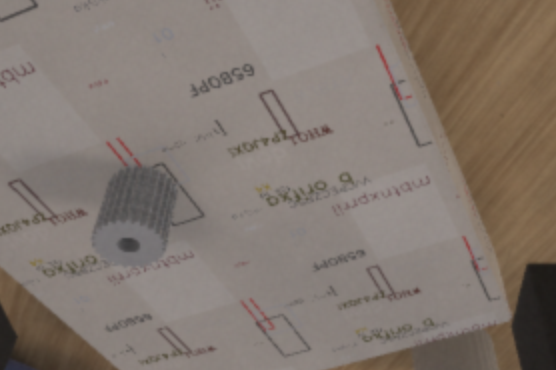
How much space is there between your fingertips and the gear at (135, 217)? Give it in m. about 0.091 meters
The book at (175, 55): nearer than 0.04 meters to the end effector's fingertips? no
What lateral correction lines the TCP up with point (25, 39)? Give it in m. 0.070 meters to the left
If we only count the gripper's forward direction, how far is point (25, 39) from the fingertips? Give it in m. about 0.084 meters
How far away from the fingertips is point (277, 91)? Give it in m. about 0.088 meters
